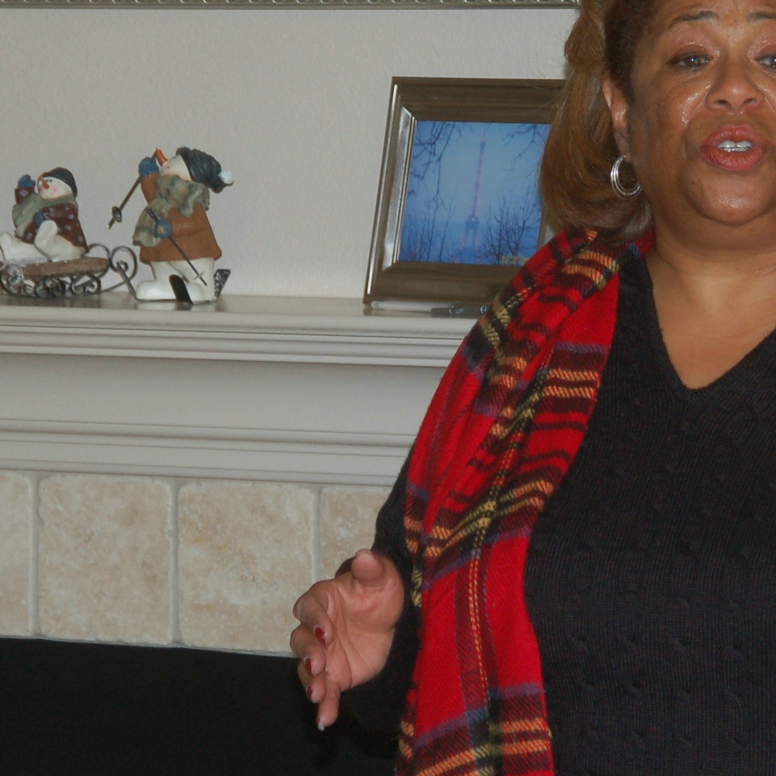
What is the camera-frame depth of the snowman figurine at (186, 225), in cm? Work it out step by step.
Edge pixels: (186, 147), (174, 300)
Actual size across the view ≈ 14.2 cm
Size in pixels = √((186 − 174)² + (300 − 147)²) = 153 px
Focal length ≈ 4800 px
Depth = focal length × actual size ÷ size in pixels = 4800 × 14.2 ÷ 153 = 445.5 cm
